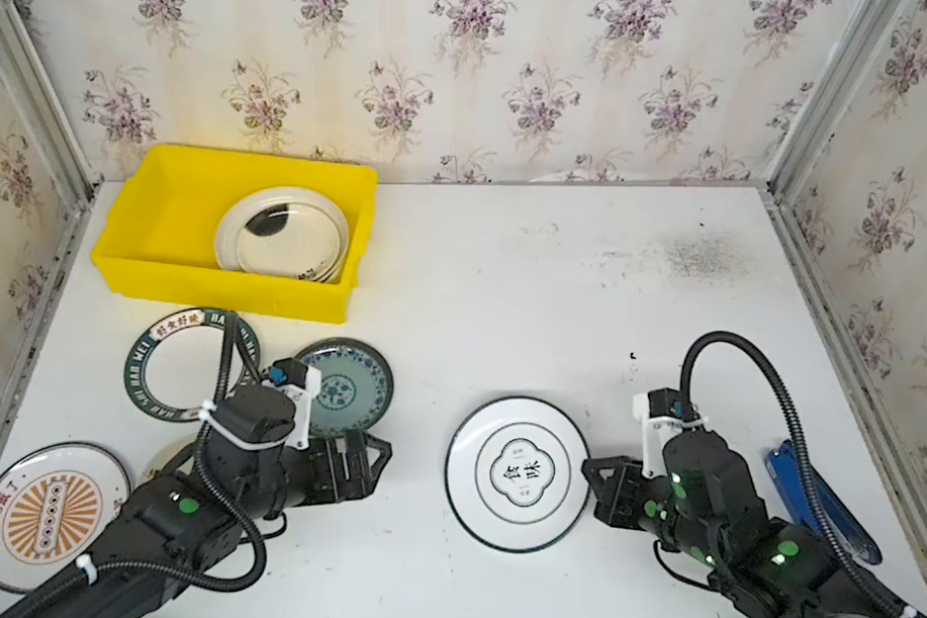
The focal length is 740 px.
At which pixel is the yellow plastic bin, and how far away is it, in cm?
(259, 234), 110.9 cm
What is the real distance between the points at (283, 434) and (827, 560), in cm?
46.0
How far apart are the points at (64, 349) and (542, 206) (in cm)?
76.4
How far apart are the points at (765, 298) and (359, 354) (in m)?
0.61
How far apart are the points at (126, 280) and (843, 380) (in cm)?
102.0
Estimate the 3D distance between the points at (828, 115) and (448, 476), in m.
0.82
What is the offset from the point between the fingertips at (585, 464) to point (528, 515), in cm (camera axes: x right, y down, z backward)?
-6.4, 6.1, -1.1
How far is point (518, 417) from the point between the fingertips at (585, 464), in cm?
10.3
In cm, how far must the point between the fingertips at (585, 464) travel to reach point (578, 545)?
10.3
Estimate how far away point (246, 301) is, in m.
1.06
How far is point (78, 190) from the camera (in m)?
1.23
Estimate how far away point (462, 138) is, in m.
1.23
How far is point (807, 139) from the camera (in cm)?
119.9
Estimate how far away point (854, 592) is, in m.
0.56
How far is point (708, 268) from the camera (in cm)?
113.5
